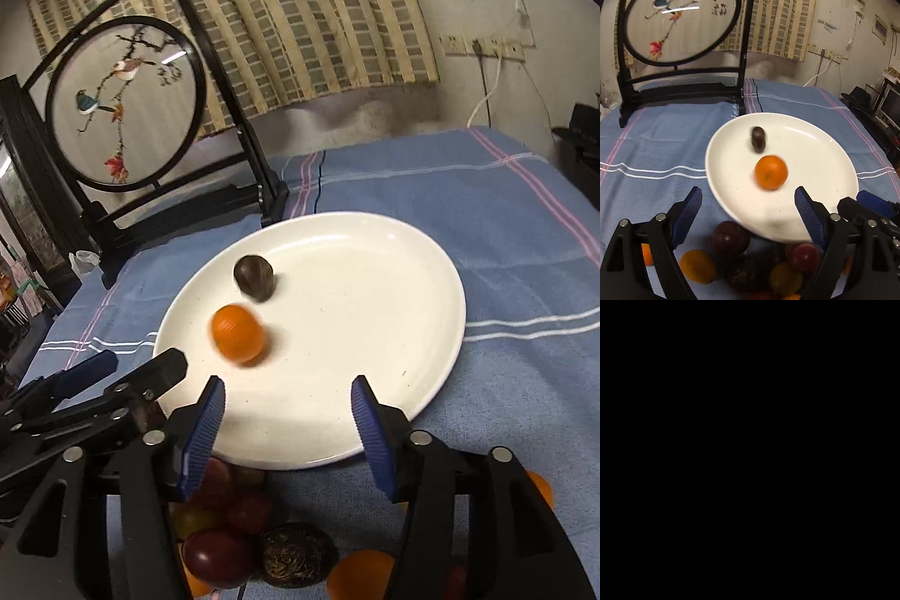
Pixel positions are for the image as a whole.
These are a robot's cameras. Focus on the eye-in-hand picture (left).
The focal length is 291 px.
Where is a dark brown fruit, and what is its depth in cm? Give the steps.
Position in the image: (254, 278)
Opposite edges: (244, 256), (267, 300)
Size in pixels = √((267 - 244)² + (300 - 256)²) = 50 px
Physical size ≈ 4.6 cm
Depth = focal length · physical size / size in pixels = 291 · 4.6 / 50 = 26.8 cm
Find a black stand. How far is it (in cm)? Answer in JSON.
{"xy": [122, 105], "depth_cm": 29.9}
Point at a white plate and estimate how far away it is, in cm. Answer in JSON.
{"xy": [382, 294], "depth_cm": 23.2}
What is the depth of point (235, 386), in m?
0.218
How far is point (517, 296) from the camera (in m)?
0.184
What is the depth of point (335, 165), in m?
0.471
